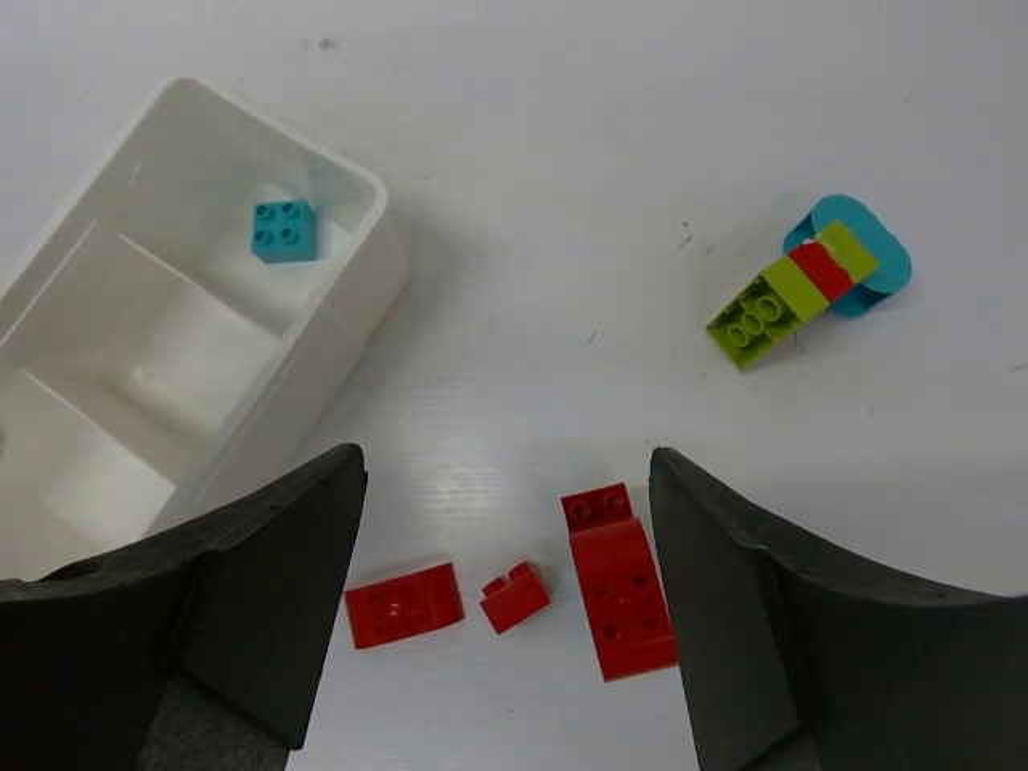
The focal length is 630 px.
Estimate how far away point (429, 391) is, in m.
0.371
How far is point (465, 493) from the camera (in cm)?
35.9
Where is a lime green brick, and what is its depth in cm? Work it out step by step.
Position in the image: (837, 240)
Edges: (824, 228), (870, 274)
Size in pixels = sqrt((870 - 824)**2 + (274 - 228)**2) = 65 px
Physical size ~ 3.2 cm
Distance = focal length * physical size / size in pixels = 630 * 3.2 / 65 = 31.0 cm
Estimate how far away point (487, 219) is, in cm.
38.9
